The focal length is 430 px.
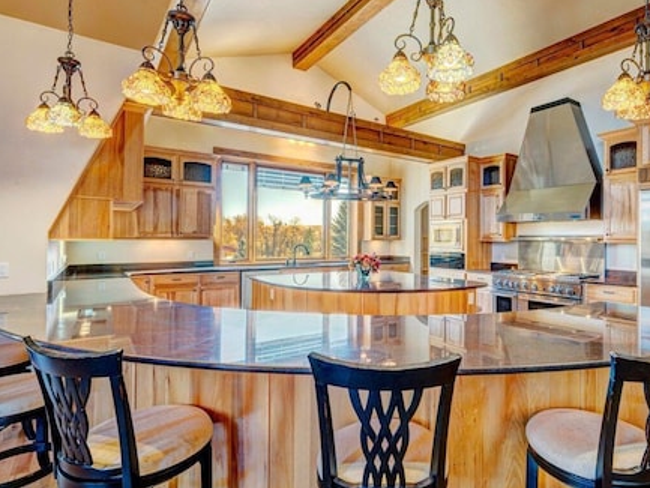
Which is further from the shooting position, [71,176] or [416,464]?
[71,176]

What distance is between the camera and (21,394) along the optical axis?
2.27 meters

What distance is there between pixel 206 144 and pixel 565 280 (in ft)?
17.5

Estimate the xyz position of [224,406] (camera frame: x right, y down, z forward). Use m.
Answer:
(-0.43, 0.73, 2.01)

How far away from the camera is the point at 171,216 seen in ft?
20.7

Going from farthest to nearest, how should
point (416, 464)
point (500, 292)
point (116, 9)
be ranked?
point (500, 292) → point (116, 9) → point (416, 464)

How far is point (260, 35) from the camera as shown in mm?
5226

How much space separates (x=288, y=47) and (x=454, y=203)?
3.27 metres

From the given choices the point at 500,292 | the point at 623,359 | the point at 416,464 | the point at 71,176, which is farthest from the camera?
the point at 500,292

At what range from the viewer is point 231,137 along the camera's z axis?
6901mm

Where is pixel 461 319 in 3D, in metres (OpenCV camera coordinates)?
(0.81, 0.44, 2.43)

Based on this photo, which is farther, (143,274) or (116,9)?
(143,274)

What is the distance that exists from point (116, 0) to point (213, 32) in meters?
2.40

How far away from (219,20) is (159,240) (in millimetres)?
3219

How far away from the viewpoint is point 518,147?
19.7 feet

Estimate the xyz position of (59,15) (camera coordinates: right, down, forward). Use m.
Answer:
(-1.54, -1.35, 2.72)

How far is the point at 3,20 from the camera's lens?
2.71 m

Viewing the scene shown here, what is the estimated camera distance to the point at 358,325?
232 cm

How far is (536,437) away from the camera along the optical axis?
160cm

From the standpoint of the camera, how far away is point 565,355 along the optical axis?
165cm

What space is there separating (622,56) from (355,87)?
12.9 feet

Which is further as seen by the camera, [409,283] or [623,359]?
[409,283]

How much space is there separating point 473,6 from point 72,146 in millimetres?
4149
